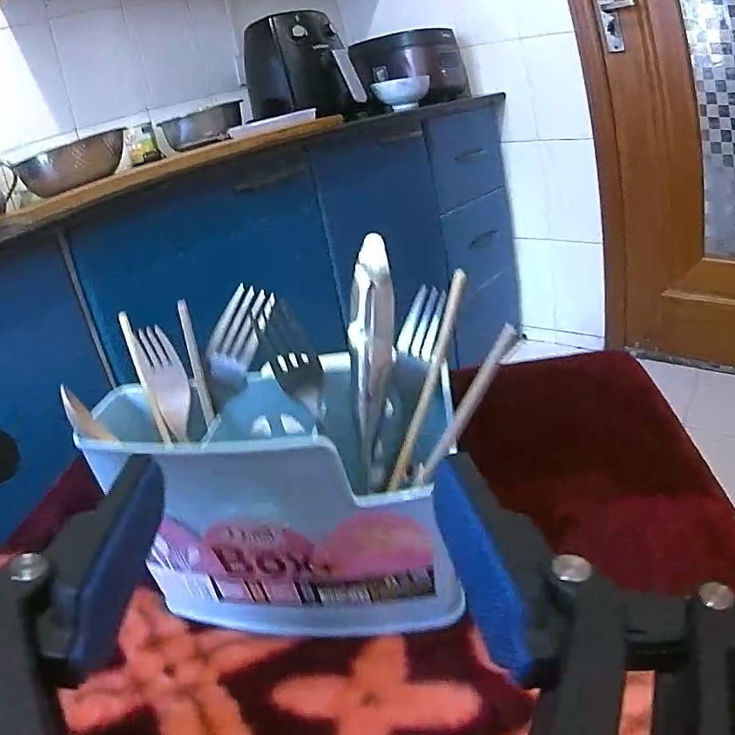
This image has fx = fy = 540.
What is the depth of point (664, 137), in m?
1.067
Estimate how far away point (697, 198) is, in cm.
106.3
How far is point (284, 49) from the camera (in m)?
1.110
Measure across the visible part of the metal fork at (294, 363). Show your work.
True size ≈ 6.0 cm
Opposite edges: (266, 317), (322, 408)
Apparent size = sqrt((322 - 266)^2 + (408 - 317)^2) = 107 px
